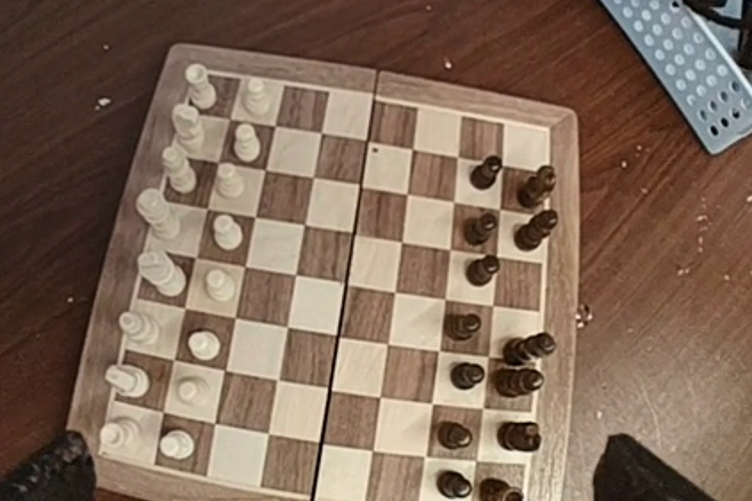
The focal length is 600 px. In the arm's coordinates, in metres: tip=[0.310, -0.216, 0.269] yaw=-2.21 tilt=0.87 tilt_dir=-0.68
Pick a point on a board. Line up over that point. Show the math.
Board: at (330, 393)
Where the gripper would land: (323, 446)
Offset right in the picture ≈ 0.004 m
Offset up in the picture ≈ 0.030 m
Picture right, in the arm's axes = (cos(yaw), sin(yaw)) = (cos(-2.21), sin(-2.21)) = (-0.597, -0.803)
Picture up, in the arm's axes = (-sin(yaw), cos(yaw)) = (0.803, -0.597)
Move = offset right × picture right + offset up × picture up = 0.004 × (-0.597, -0.803) + 0.030 × (0.803, -0.597) = (0.022, -0.021) m
Target = tip + move = (0.310, -0.216) + (0.022, -0.021) = (0.332, -0.237) m
Distance to move = √(0.022² + (-0.021)²) = 0.030 m
Already lined up (within 0.02 m)? 0.030 ≥ 0.02, so no
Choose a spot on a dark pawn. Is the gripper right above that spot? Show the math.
Dark pawn: at (528, 238)
Where the gripper would land: (323, 446)
Offset right in the picture ≈ 0.119 m
Offset up in the picture ≈ 0.118 m
Picture right, in the arm's axes = (cos(yaw), sin(yaw)) = (cos(-2.21), sin(-2.21)) = (-0.597, -0.803)
Picture up, in the arm's axes = (-sin(yaw), cos(yaw)) = (0.803, -0.597)
Move = offset right × picture right + offset up × picture up = 0.119 × (-0.597, -0.803) + 0.118 × (0.803, -0.597) = (0.024, -0.166) m
Target = tip + move = (0.310, -0.216) + (0.024, -0.166) = (0.334, -0.382) m
Distance to move = √(0.024² + (-0.166)²) = 0.168 m
Lined up (within 0.02 m)? 0.168 ≥ 0.02, so no
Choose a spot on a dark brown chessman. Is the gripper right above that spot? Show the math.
Dark brown chessman: at (535, 188)
Where the gripper would land: (323, 446)
Offset right in the picture ≈ 0.123 m
Offset up in the picture ≈ 0.145 m
Picture right, in the arm's axes = (cos(yaw), sin(yaw)) = (cos(-2.21), sin(-2.21)) = (-0.597, -0.803)
Picture up, in the arm's axes = (-sin(yaw), cos(yaw)) = (0.803, -0.597)
Move = offset right × picture right + offset up × picture up = 0.123 × (-0.597, -0.803) + 0.145 × (0.803, -0.597) = (0.043, -0.185) m
Target = tip + move = (0.310, -0.216) + (0.043, -0.185) = (0.353, -0.401) m
Distance to move = √(0.043² + (-0.185)²) = 0.190 m
Lined up (within 0.02 m)? 0.190 ≥ 0.02, so no
